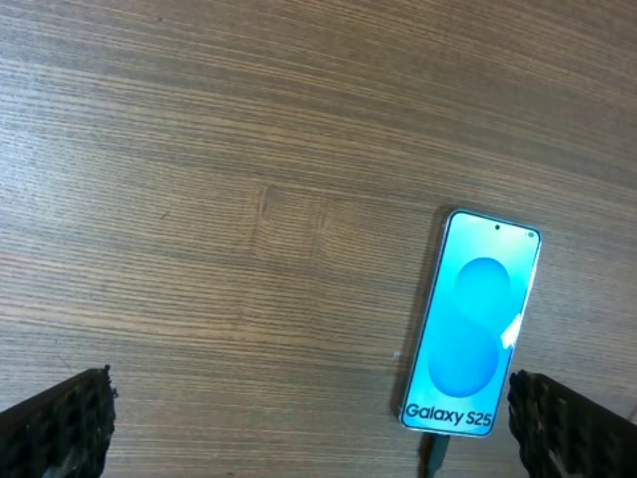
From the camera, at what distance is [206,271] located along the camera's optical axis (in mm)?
250

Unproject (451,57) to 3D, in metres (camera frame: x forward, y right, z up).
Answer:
(0.271, 0.084, 0.115)

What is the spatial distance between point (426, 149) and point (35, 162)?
0.22m

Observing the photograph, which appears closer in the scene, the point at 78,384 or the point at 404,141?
the point at 78,384

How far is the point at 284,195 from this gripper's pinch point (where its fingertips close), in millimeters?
173

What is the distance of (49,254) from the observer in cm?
23.2

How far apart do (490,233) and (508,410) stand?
0.431 feet

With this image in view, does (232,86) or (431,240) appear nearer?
(232,86)

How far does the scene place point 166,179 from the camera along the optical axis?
0.24 metres

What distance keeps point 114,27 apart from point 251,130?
8.9cm

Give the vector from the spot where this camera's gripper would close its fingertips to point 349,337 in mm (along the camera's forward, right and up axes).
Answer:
(177, 20, -29)

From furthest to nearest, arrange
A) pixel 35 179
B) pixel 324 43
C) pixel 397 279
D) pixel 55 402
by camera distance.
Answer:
pixel 397 279 > pixel 324 43 > pixel 35 179 > pixel 55 402

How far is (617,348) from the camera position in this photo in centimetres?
32.0

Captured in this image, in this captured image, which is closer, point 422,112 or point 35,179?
point 35,179

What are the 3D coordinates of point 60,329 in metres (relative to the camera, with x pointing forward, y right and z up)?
(0.236, -0.142, -0.050)

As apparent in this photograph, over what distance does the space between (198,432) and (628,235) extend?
0.33 m

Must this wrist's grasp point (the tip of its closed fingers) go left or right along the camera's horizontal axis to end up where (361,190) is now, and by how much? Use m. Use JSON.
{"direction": "right", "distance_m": 0.027}

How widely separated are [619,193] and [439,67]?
0.16m

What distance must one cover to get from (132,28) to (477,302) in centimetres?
26.1

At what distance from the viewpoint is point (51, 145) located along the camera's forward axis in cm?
22.7

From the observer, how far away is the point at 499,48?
278mm

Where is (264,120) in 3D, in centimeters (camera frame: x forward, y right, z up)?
(25.0, -3.1, 6.9)

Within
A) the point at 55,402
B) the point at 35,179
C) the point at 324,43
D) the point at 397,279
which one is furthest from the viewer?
the point at 397,279

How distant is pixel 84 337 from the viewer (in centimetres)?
23.9

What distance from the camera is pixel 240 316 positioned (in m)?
0.26

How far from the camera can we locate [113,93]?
232 mm

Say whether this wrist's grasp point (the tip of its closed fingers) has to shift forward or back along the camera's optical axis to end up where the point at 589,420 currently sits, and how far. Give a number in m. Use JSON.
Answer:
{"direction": "back", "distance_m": 0.024}
